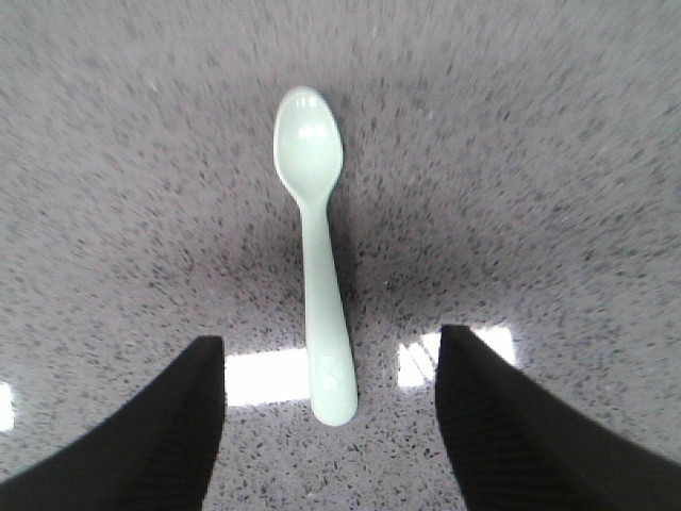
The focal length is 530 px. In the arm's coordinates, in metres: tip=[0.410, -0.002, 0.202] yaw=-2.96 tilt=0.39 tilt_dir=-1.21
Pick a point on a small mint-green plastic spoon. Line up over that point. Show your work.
Small mint-green plastic spoon: at (309, 148)
Spot straight below the gripper: (342, 297)
Offset right in the image ≈ -0.016 m
Offset up in the image ≈ 0.071 m
Image right, in the arm's axes = (cos(yaw), sin(yaw)) = (cos(-2.96), sin(-2.96)) = (-0.984, -0.181)
Image up, in the arm's axes = (-sin(yaw), cos(yaw)) = (0.181, -0.984)
Move = offset right * image right + offset up * image up = -0.016 * (-0.984, -0.181) + 0.071 * (0.181, -0.984) = (0.029, -0.067) m
New position = tip + move = (0.410, -0.002) + (0.029, -0.067) = (0.439, -0.069) m
Distance to move = sqrt(0.029^2 + (-0.067)^2) = 0.073 m
Already lined up (within 0.02 m)? 0.073 >= 0.02, so no
